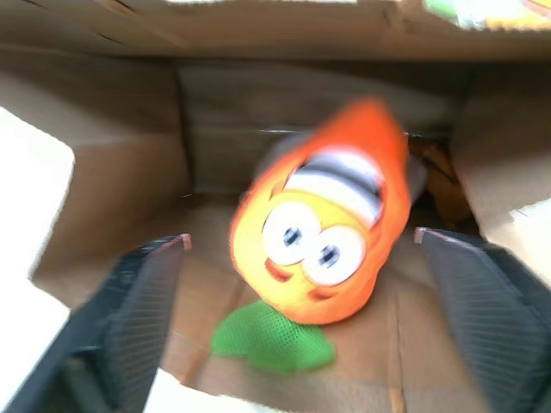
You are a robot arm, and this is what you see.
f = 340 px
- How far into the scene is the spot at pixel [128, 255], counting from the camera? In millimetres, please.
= 82
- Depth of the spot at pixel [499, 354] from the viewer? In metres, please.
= 0.069
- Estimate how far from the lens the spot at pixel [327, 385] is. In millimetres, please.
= 118
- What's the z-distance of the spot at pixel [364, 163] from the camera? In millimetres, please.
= 138
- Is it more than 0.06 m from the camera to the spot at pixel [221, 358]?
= Yes.
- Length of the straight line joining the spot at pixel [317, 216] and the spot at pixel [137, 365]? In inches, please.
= 3.2
